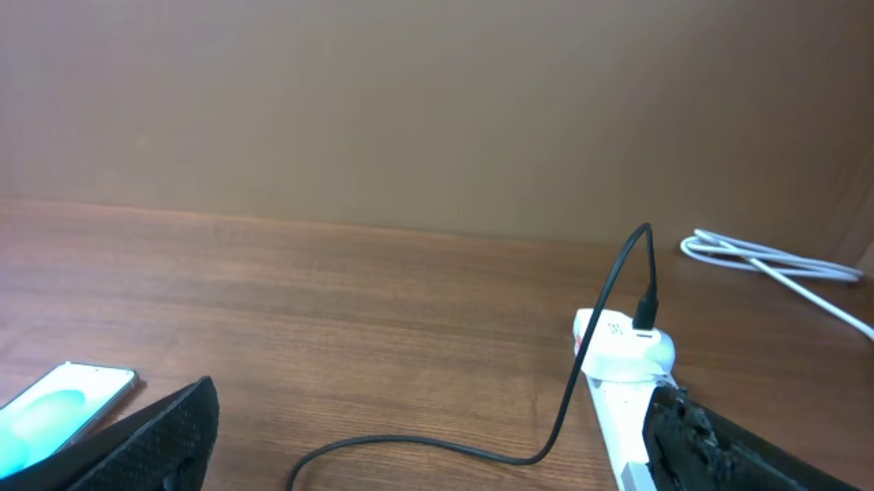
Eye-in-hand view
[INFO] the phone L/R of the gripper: left
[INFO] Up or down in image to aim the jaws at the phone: down
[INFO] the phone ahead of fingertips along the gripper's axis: 0.151 metres
